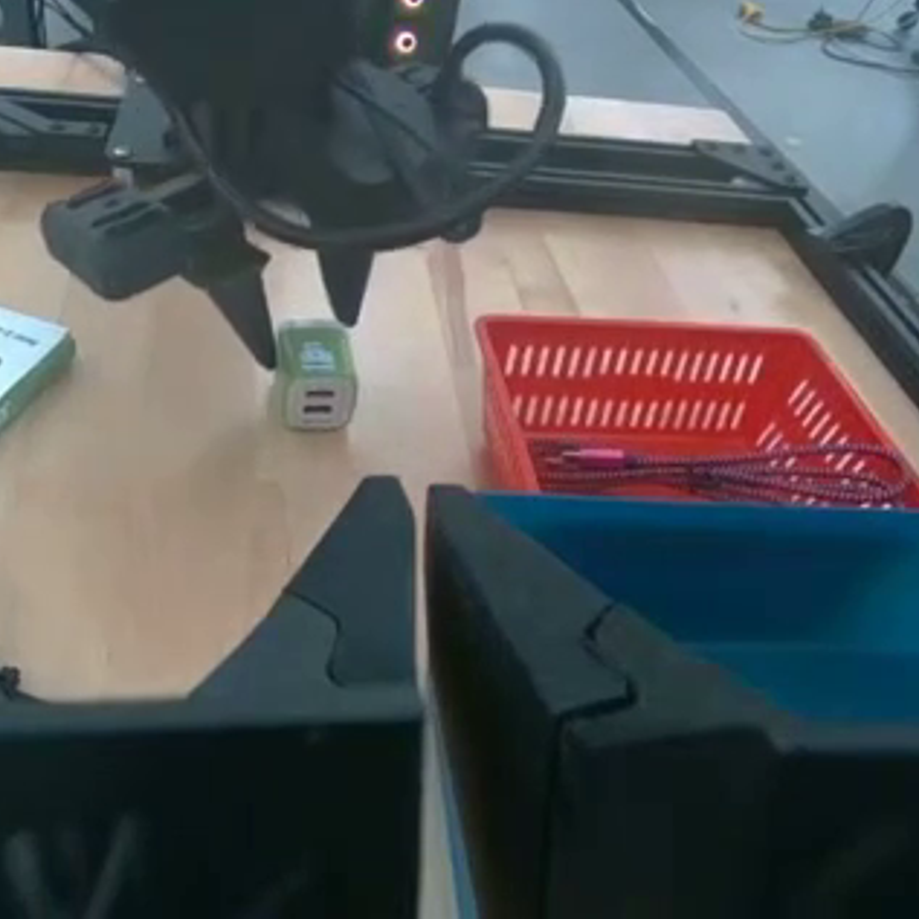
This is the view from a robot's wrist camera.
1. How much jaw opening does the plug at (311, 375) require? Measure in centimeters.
My estimate is 3.5 centimeters.
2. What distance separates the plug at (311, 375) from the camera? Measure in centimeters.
40.2 centimeters from the camera.
